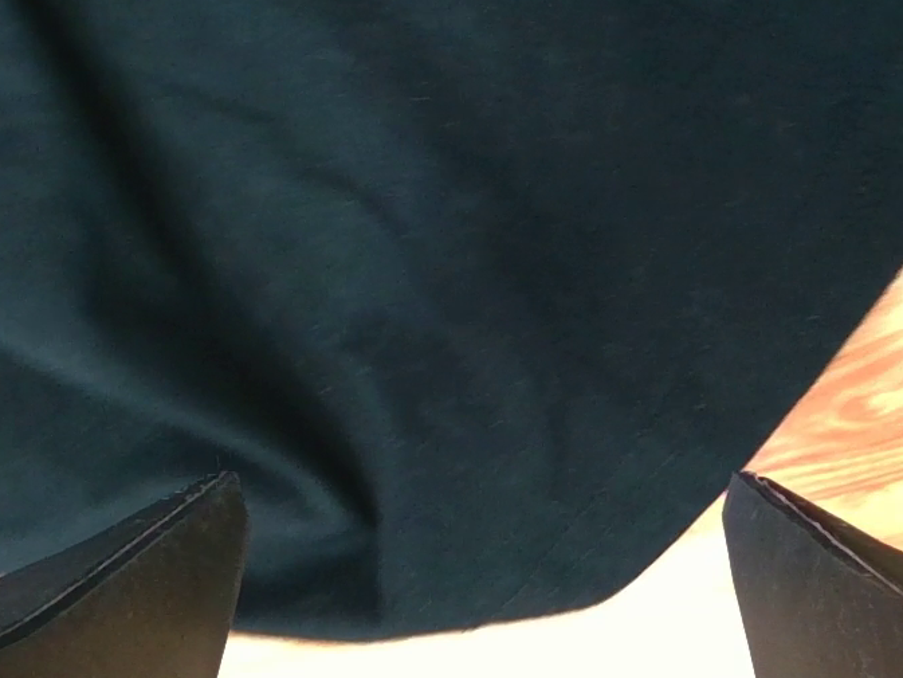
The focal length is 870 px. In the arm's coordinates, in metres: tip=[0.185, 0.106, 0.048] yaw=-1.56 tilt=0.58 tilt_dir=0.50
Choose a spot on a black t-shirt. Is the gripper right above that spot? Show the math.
Black t-shirt: at (411, 218)
Going straight down, the gripper lands at: (542, 412)
Offset right in the image ≈ -0.028 m
Offset up in the image ≈ 0.040 m
Image right, in the arm's axes = (cos(yaw), sin(yaw)) = (cos(-1.56), sin(-1.56)) = (0.011, -1.000)
Image up, in the arm's axes = (-sin(yaw), cos(yaw)) = (1.000, 0.011)
Move = offset right * image right + offset up * image up = -0.028 * (0.011, -1.000) + 0.040 * (1.000, 0.011) = (0.040, 0.028) m
New position = tip + move = (0.185, 0.106) + (0.040, 0.028) = (0.225, 0.134) m
Distance to move = sqrt(0.040^2 + 0.028^2) = 0.049 m
Lined up (within 0.02 m)? 0.049 >= 0.02, so no
